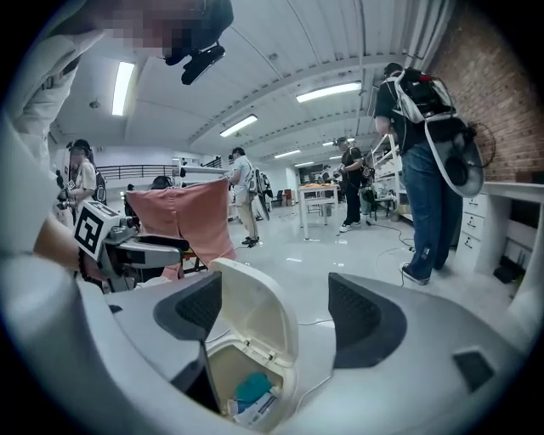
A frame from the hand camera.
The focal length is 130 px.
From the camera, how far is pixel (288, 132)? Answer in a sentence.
The camera sees pixel (288, 132) at a depth of 3.866 meters.
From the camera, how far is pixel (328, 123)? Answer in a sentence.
The camera sees pixel (328, 123) at a depth of 3.490 meters.
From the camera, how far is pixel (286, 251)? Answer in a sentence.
The camera sees pixel (286, 251) at a depth of 1.605 meters.
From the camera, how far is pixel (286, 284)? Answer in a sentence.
The camera sees pixel (286, 284) at a depth of 0.986 meters.
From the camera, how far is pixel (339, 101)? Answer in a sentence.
The camera sees pixel (339, 101) at a depth of 2.430 meters.
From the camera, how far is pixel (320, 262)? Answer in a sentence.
The camera sees pixel (320, 262) at a depth of 1.249 meters.
